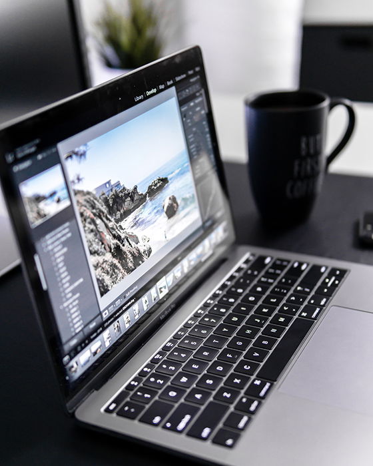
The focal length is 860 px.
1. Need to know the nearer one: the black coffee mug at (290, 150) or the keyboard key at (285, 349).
the keyboard key
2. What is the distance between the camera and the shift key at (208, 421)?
about 57.4 centimeters
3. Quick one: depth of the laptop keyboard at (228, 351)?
about 63.7 centimeters
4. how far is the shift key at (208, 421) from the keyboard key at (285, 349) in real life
about 9.5 centimeters
